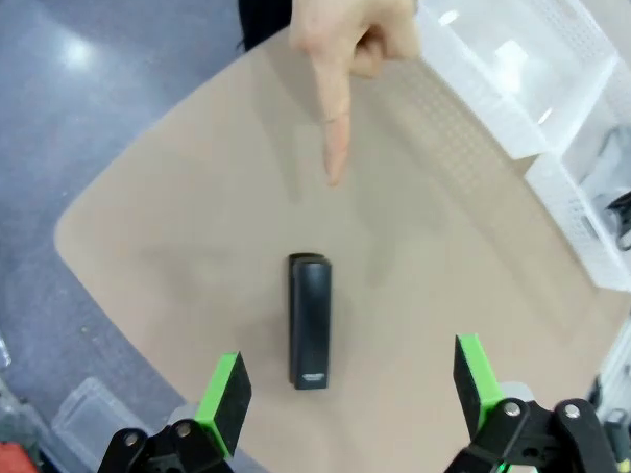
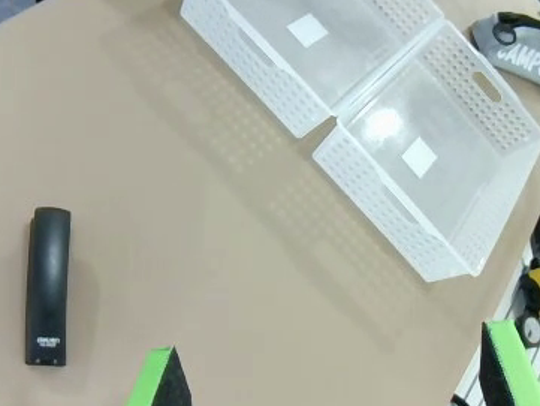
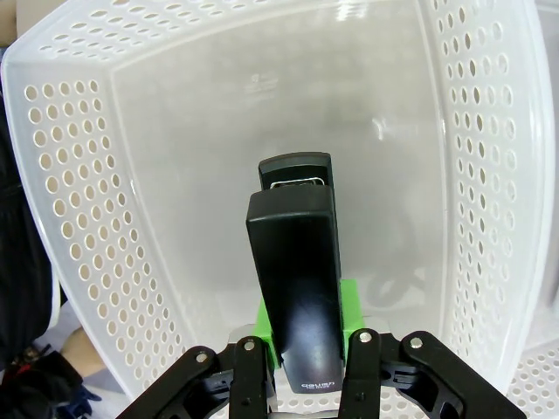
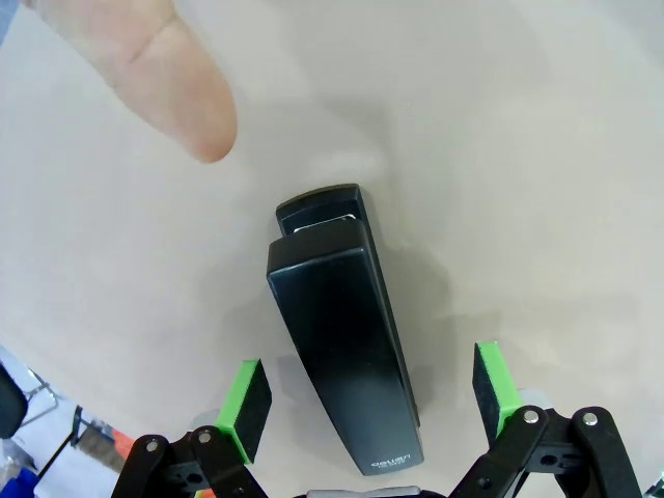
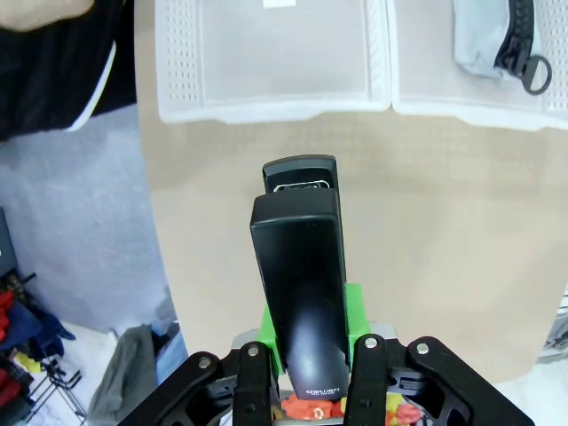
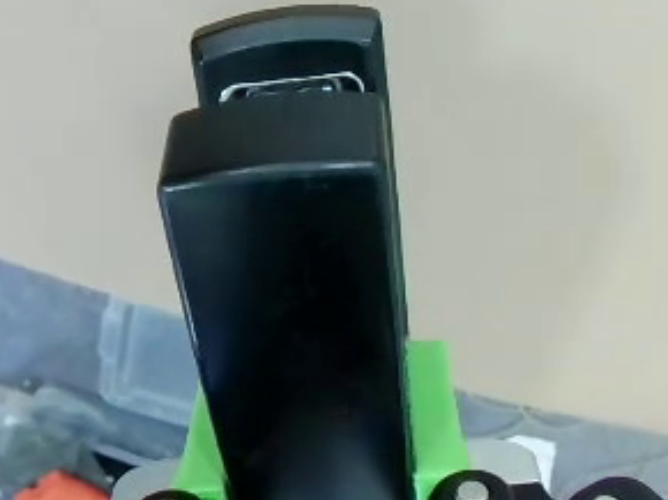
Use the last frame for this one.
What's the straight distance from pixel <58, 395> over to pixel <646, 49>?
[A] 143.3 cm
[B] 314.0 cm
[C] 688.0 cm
A
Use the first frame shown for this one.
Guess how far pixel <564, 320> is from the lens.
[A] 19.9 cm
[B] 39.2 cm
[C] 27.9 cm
B
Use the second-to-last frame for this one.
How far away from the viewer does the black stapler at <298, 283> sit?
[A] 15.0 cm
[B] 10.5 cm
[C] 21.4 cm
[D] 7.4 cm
B
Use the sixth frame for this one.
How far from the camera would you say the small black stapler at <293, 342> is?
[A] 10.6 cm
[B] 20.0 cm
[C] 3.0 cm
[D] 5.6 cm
A
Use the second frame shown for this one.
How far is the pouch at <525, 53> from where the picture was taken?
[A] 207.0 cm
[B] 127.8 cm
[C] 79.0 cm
C
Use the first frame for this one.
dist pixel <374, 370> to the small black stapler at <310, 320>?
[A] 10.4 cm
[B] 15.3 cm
A
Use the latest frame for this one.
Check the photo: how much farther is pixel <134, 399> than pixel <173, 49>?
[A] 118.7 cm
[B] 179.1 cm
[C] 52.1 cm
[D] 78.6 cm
A
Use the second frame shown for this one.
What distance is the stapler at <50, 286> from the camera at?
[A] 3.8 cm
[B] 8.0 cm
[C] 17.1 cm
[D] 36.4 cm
D
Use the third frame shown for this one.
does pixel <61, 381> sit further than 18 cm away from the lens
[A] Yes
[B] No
A
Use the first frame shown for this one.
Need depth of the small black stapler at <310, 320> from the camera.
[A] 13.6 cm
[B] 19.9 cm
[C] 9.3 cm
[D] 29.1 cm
D
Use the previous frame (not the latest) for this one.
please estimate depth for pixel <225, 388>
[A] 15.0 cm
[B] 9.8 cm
B
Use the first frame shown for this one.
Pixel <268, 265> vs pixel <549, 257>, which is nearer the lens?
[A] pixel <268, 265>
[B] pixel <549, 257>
A
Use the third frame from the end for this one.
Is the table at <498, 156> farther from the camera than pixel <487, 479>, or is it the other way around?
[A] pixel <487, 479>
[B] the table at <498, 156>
B
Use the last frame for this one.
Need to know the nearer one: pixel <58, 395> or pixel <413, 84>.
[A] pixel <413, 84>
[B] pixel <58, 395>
A
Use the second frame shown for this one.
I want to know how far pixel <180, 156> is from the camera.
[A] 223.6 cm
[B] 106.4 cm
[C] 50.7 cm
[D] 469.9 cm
C
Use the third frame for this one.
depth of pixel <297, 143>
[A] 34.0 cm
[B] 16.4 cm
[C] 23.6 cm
B
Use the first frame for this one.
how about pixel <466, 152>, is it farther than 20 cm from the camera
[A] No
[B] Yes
B
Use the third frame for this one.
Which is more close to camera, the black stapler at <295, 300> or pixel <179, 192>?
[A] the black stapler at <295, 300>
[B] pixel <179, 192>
A
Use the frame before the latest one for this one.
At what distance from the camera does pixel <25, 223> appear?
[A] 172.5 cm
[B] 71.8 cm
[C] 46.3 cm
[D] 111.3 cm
A
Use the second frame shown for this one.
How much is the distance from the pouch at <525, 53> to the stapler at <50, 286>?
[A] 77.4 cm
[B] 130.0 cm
A
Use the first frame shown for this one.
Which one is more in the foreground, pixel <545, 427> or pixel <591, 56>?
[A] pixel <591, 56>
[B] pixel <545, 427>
B
